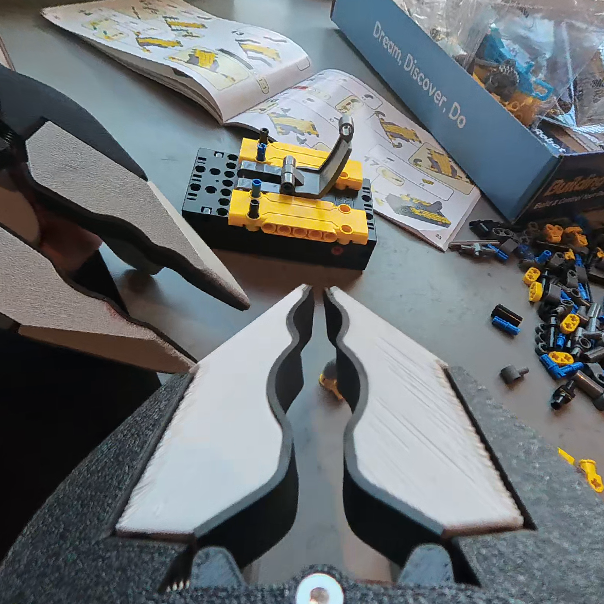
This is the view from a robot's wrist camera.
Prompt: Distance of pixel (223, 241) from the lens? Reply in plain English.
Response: Pixel (223, 241) sits 23.4 centimeters from the camera.

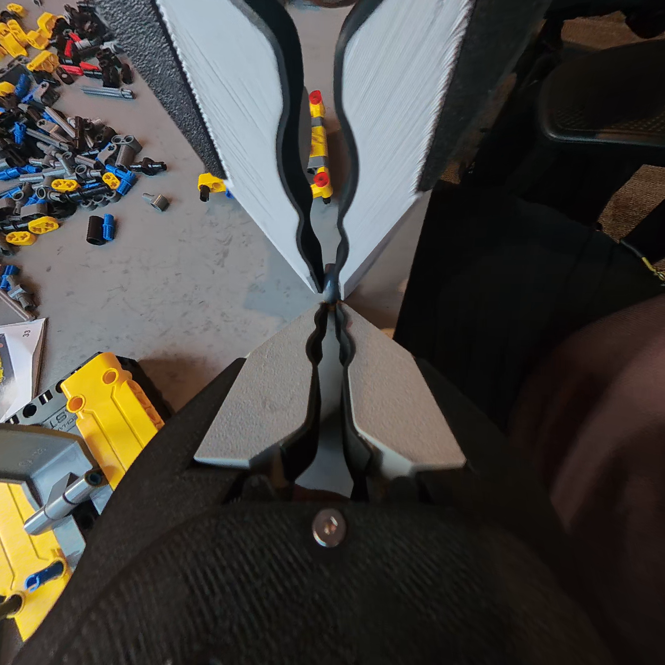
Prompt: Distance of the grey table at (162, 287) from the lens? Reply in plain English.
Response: The grey table at (162, 287) sits 16.4 centimeters from the camera.

